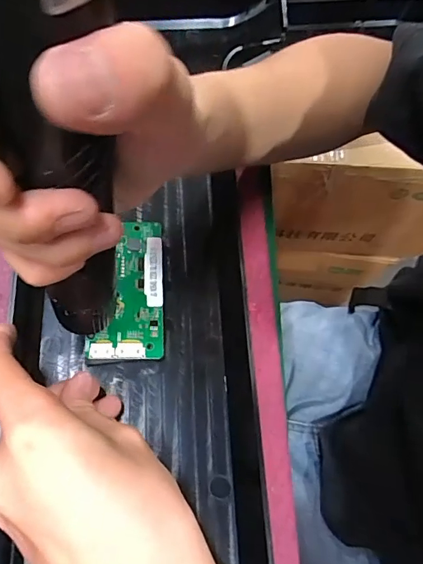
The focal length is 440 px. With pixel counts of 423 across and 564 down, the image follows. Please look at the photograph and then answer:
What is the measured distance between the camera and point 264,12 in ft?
1.23

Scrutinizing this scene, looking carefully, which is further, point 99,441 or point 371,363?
point 371,363

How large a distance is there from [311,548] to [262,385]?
0.842ft

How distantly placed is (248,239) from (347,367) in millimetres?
229

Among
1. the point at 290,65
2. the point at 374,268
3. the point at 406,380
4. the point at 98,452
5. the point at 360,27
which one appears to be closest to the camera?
the point at 98,452

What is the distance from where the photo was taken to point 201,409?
0.27 metres

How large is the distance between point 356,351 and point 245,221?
232 mm

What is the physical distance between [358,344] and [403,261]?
50.9 cm

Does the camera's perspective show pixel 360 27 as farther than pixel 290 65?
Yes

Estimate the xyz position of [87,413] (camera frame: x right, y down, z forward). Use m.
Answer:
(-0.061, 0.064, 0.202)

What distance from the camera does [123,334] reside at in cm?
26.4

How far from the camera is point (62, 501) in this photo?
5.54 inches

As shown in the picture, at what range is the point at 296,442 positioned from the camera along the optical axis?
18.48 inches

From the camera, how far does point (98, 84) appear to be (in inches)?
3.51

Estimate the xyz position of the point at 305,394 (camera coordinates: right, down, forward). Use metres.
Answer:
(0.094, 0.120, 0.482)

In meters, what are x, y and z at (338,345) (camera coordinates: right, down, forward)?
(0.127, 0.068, 0.485)

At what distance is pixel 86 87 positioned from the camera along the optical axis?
0.286ft

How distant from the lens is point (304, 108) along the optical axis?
0.855ft

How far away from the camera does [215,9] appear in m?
0.38

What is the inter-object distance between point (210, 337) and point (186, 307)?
0.03m

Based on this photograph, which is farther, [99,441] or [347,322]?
[347,322]

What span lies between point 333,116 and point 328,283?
0.78 meters

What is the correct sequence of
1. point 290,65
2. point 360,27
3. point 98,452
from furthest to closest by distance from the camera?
point 360,27 > point 290,65 > point 98,452
